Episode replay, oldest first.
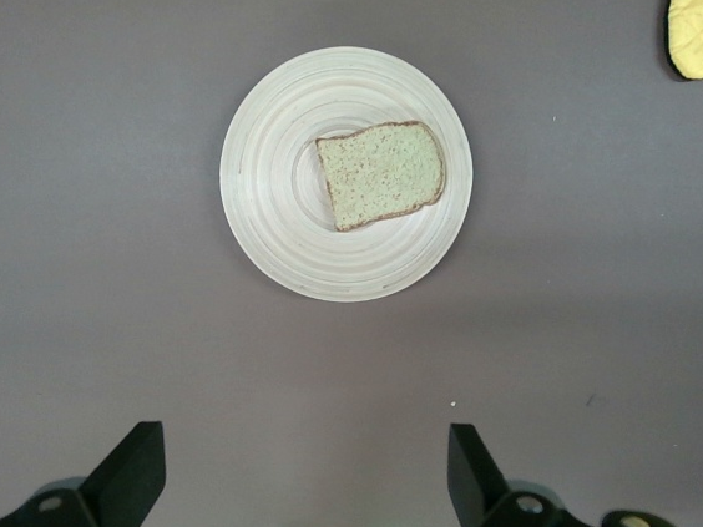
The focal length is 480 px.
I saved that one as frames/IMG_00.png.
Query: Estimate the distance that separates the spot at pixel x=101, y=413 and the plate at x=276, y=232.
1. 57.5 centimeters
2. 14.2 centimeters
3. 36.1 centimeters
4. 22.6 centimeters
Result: 3
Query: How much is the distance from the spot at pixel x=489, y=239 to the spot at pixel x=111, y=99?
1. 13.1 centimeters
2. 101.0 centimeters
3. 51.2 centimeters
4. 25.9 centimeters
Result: 3
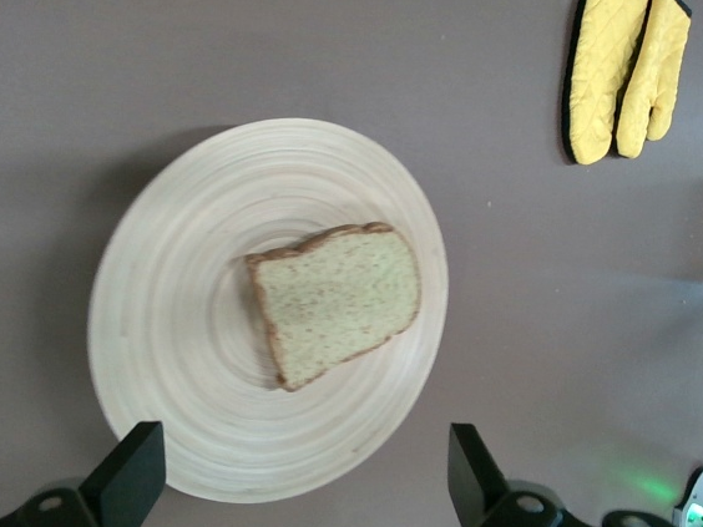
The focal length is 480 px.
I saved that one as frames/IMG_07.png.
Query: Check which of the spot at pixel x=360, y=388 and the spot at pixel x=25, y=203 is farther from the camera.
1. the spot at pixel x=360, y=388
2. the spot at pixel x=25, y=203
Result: 1
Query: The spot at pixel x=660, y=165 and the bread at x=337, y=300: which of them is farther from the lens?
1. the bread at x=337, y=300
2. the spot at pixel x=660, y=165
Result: 2
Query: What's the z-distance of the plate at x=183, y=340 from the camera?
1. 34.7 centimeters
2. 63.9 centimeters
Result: 1
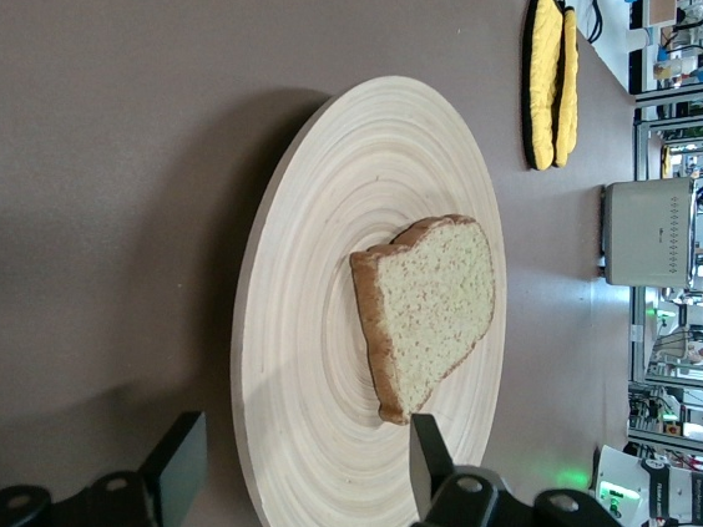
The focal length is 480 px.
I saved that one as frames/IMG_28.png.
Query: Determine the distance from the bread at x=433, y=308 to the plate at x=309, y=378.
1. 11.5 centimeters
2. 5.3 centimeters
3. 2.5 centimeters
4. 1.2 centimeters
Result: 1
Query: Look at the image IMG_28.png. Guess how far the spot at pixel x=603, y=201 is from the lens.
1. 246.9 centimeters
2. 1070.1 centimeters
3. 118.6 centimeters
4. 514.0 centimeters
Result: 3
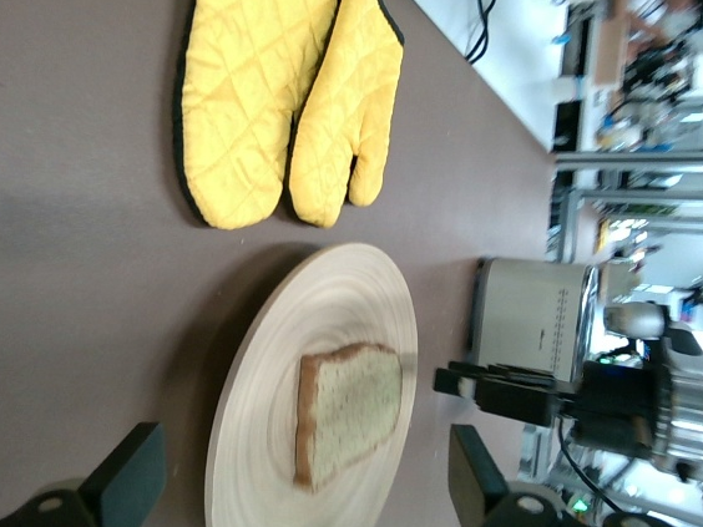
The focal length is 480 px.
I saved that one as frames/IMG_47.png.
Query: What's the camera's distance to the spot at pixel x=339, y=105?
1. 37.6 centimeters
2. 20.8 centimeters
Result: 1
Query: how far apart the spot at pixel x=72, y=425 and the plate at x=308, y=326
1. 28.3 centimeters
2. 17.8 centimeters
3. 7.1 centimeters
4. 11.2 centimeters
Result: 2
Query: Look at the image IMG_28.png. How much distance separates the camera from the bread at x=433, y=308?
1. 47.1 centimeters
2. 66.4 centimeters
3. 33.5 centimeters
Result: 3
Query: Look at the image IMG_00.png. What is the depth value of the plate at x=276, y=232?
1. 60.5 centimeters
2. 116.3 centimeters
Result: 1
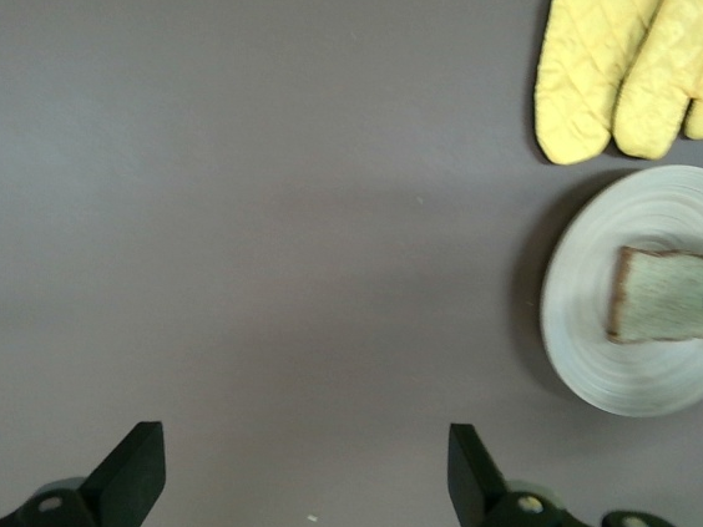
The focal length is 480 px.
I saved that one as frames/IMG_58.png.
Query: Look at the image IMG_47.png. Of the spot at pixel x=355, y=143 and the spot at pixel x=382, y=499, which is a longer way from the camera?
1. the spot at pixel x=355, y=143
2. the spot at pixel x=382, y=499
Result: 2
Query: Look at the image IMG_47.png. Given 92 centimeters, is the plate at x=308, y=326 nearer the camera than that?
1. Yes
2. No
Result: 1
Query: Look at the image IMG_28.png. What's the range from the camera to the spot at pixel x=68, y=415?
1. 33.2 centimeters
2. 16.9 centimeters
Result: 2
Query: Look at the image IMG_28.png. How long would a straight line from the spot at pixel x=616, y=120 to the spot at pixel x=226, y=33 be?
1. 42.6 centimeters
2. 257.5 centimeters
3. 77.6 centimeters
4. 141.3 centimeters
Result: 4
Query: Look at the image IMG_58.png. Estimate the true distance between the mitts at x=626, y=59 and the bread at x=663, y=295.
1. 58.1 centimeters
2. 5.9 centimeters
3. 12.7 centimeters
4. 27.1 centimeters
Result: 4
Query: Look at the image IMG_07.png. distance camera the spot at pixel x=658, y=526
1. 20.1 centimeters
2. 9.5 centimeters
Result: 2
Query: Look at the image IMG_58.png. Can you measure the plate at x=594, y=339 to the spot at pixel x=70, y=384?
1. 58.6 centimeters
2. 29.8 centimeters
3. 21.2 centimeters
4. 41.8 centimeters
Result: 1
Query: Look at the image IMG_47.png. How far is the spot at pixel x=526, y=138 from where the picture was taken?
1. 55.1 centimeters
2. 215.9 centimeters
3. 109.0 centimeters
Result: 3
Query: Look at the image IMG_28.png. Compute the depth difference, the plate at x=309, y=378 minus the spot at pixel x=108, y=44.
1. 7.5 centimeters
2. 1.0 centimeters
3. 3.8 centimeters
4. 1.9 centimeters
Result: 1
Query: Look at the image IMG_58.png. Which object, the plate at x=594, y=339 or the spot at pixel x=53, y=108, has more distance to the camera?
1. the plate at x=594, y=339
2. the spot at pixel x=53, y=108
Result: 1
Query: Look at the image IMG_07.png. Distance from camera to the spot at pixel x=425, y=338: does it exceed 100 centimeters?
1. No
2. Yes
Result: 1
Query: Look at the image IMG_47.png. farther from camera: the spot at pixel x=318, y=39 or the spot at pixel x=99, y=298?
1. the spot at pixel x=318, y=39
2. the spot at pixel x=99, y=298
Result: 1
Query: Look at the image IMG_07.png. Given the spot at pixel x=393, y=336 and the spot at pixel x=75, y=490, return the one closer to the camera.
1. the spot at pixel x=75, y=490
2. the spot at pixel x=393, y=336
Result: 1
